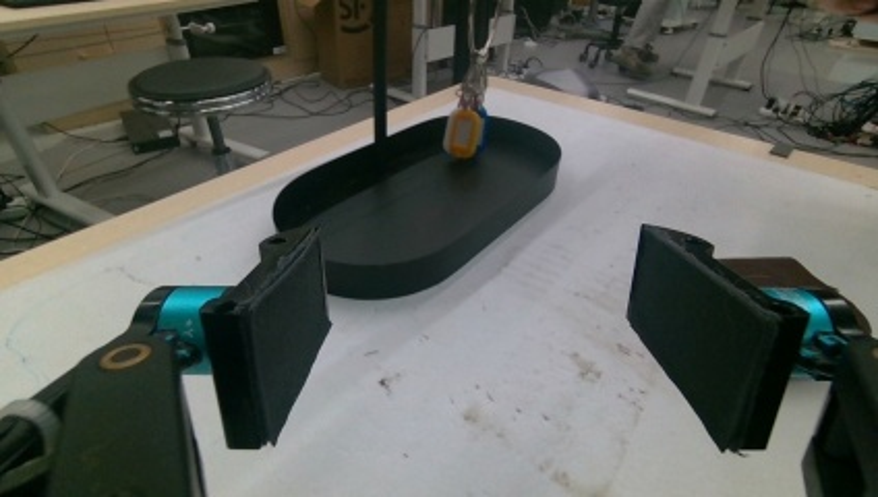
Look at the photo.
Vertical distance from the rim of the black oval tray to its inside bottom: 2.7 cm
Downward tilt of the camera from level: 37°
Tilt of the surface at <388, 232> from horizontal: 1°
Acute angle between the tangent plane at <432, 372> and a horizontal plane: 0°
